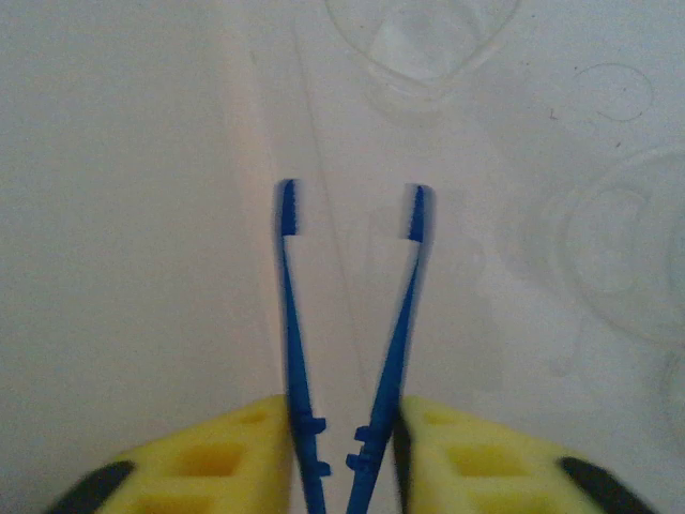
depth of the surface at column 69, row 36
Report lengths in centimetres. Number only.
17.4
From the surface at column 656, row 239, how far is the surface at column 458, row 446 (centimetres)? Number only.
11.0
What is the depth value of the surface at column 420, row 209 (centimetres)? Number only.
14.7
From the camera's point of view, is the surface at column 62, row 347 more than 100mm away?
Yes
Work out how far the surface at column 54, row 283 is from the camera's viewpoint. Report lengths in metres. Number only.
0.187
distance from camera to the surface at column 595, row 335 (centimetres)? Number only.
13.9
